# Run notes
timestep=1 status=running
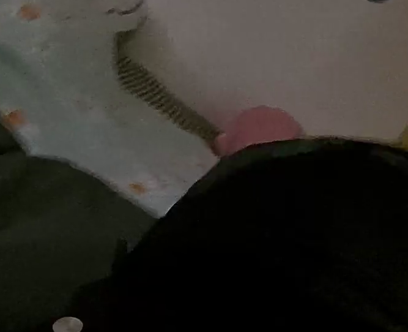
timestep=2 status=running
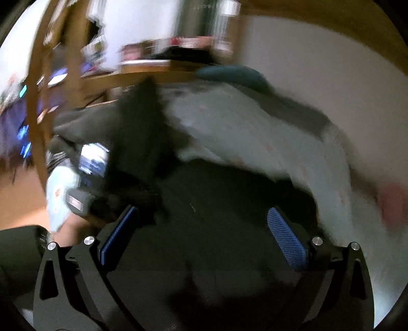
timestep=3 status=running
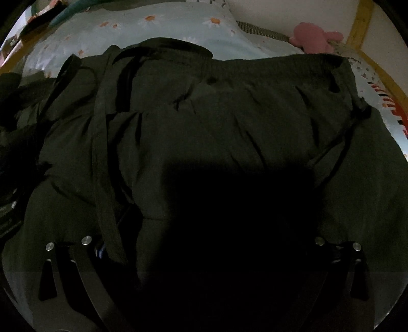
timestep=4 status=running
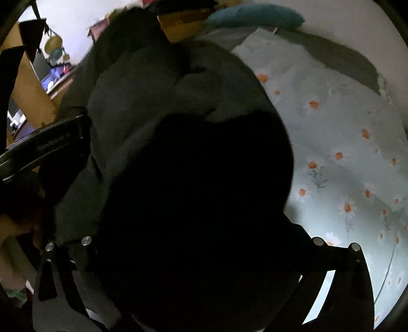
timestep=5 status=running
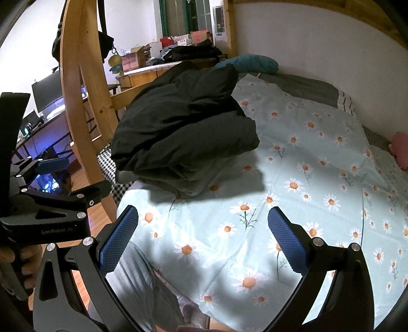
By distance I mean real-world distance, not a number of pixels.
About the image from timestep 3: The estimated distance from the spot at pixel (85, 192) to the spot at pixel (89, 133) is 0.062 m.
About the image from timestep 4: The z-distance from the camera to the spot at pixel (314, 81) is 0.262 m.
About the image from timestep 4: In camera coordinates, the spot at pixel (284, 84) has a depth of 0.274 m.
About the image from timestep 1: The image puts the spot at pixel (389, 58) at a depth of 1.011 m.
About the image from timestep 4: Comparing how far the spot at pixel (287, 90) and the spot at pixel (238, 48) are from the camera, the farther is the spot at pixel (238, 48).
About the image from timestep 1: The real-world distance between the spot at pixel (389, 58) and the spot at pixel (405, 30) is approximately 0.105 m.
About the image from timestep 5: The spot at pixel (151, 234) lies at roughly 0.330 m from the camera.
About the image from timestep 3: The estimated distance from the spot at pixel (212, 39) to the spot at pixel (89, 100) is 0.330 m.
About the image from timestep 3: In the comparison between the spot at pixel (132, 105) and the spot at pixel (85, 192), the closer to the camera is the spot at pixel (85, 192).
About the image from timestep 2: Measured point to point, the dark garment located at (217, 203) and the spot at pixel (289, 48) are 1.152 m apart.
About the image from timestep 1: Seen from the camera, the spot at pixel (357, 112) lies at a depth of 1.093 m.
